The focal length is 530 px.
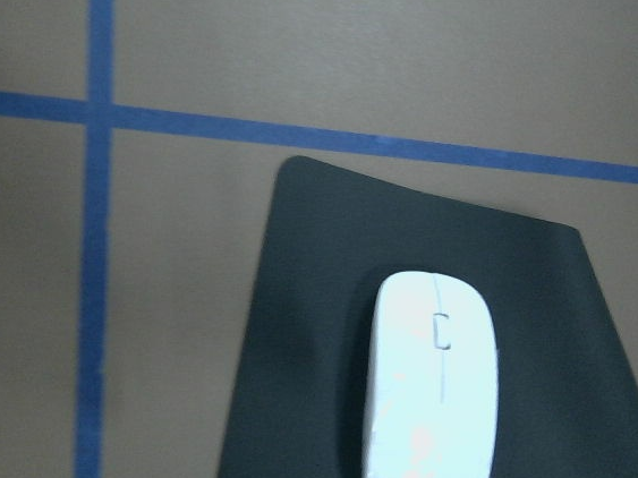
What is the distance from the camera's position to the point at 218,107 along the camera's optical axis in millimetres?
233

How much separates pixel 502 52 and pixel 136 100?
0.18m

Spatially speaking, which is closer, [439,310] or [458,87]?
[439,310]

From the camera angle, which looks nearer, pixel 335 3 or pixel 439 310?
pixel 439 310

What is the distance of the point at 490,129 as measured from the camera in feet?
0.88

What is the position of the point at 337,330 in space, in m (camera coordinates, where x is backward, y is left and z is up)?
(-0.234, -0.008, -0.041)

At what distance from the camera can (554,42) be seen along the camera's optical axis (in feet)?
0.94

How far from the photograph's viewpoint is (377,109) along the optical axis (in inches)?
9.95

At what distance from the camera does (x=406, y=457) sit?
0.668 feet

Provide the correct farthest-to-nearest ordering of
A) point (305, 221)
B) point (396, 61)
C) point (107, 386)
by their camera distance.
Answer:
point (396, 61), point (305, 221), point (107, 386)

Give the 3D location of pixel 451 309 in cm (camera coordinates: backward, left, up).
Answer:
(-22.4, -5.7, -3.0)

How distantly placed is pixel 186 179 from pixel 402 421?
13.4 cm

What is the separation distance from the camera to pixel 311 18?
0.25 m

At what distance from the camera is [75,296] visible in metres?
0.21

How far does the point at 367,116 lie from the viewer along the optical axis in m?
0.25

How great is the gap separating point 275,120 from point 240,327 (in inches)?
3.68

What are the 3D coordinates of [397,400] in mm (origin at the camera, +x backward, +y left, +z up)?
(-206, -31, -64)

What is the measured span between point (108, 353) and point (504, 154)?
0.682 feet

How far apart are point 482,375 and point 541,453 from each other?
72mm

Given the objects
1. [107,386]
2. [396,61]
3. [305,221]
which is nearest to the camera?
[107,386]

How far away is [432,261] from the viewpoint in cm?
25.0

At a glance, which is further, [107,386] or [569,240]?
[569,240]

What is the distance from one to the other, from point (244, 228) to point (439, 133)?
0.354ft
